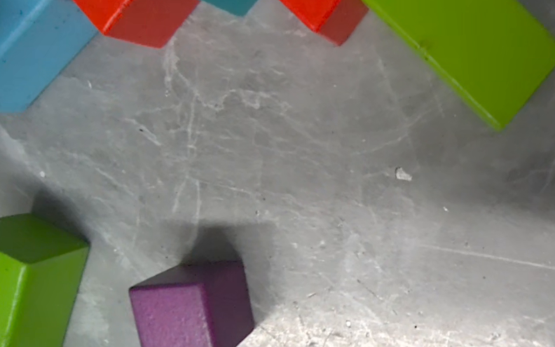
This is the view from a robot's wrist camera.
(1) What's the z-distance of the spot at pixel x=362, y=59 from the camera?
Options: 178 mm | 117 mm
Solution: 178 mm
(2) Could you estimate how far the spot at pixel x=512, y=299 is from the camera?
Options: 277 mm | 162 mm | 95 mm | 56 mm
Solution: 162 mm
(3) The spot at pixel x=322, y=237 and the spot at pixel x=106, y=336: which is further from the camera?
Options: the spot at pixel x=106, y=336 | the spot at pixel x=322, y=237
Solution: the spot at pixel x=106, y=336
